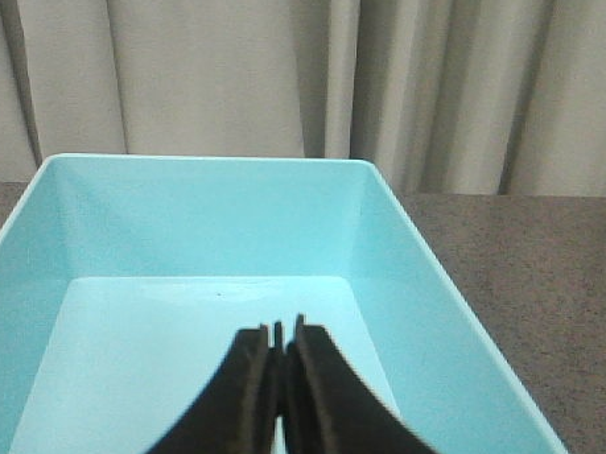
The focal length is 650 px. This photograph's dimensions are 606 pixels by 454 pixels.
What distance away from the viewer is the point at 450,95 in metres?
0.71

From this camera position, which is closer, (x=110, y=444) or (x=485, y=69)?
(x=110, y=444)

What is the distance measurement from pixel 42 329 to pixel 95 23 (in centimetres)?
30.8

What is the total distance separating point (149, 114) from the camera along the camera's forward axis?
654mm

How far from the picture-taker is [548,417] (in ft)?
1.34

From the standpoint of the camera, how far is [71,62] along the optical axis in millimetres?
598

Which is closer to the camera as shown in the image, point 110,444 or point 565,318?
point 110,444

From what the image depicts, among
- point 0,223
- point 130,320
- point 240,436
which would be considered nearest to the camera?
point 240,436

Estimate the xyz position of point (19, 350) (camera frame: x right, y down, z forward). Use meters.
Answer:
(-0.162, 0.070, 0.367)

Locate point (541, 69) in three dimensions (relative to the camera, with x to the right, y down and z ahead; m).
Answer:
(0.253, -0.167, 0.698)

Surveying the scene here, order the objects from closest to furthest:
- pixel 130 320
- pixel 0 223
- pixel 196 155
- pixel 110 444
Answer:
1. pixel 110 444
2. pixel 130 320
3. pixel 0 223
4. pixel 196 155

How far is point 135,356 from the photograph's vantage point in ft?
1.39

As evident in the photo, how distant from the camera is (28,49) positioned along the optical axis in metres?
0.59

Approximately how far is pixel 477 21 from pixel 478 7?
0.046 ft

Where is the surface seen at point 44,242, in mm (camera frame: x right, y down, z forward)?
(-171, 10, 424)

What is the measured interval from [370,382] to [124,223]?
216 millimetres

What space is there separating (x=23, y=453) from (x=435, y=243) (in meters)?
0.40

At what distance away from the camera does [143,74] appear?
63.5 centimetres

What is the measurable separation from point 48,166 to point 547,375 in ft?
1.21

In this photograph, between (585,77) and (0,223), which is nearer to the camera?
(0,223)

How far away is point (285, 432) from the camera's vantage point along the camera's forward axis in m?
0.12

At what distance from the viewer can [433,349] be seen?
1.142 feet

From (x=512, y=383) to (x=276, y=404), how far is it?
0.591 feet
